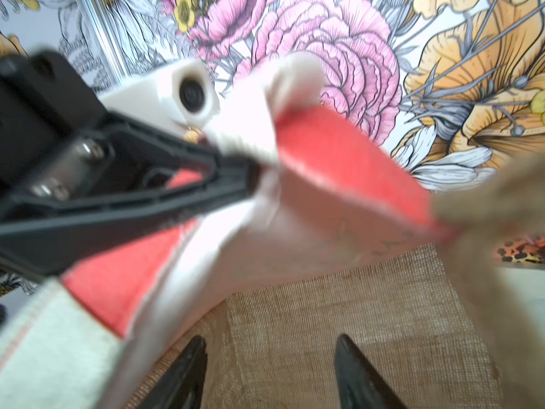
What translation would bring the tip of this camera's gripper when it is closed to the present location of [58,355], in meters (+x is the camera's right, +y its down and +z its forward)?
(-0.062, -0.013, -0.029)

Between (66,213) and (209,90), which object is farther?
(209,90)

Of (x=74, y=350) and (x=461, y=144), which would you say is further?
(x=461, y=144)

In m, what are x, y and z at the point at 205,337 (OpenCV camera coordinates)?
(-0.074, 0.137, 0.248)

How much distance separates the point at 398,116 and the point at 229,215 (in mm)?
443

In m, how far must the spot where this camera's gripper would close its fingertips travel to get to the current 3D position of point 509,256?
0.552

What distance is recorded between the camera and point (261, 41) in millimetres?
467

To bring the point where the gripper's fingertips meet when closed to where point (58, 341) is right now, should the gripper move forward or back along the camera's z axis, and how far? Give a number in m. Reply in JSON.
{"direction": "back", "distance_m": 0.028}

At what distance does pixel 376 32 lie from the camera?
386 millimetres

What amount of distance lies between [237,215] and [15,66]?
8.5 cm

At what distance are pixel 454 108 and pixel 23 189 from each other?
0.505m

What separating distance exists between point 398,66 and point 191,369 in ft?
1.560

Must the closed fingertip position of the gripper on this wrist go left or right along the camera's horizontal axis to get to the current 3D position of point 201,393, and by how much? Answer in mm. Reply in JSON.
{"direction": "left", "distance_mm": 27}

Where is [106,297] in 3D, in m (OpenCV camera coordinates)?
(-0.051, 0.027, 0.069)

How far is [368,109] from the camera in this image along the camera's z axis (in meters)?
0.433

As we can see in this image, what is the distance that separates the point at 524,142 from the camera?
1.184 ft

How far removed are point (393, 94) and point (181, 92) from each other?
395 mm

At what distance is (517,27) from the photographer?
321 mm

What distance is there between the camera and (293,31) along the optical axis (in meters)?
0.435

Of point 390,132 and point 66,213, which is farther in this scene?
point 390,132

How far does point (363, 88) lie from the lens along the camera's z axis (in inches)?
16.67

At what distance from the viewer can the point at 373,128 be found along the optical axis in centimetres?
44.2

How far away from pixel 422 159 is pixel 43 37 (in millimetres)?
832

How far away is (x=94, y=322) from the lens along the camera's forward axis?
67 millimetres

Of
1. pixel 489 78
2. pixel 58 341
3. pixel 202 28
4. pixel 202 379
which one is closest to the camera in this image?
pixel 58 341

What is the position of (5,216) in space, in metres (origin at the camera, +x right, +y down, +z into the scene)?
(-0.082, 0.003, 0.069)

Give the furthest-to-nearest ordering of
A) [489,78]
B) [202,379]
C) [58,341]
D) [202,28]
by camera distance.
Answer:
[202,28]
[489,78]
[202,379]
[58,341]
